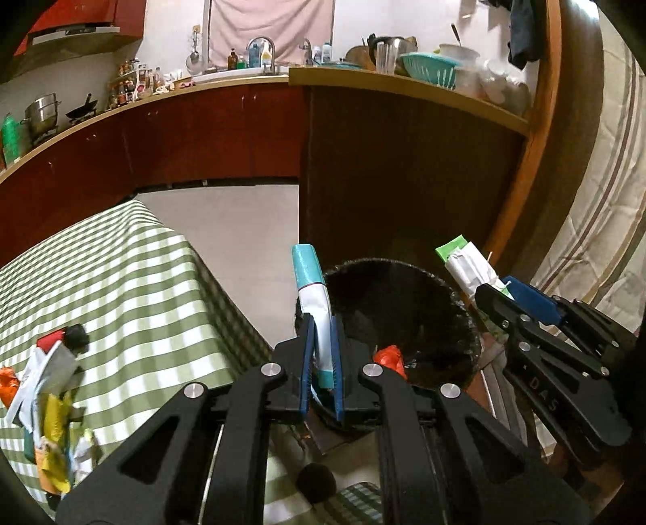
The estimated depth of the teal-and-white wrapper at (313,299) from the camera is 13.5 cm.
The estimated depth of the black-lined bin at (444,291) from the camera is 31.5 cm.
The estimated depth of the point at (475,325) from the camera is 26.9 cm.
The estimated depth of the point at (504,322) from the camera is 11.4 cm.
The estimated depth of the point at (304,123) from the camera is 45.6 cm.
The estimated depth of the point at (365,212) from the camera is 58.9 cm.
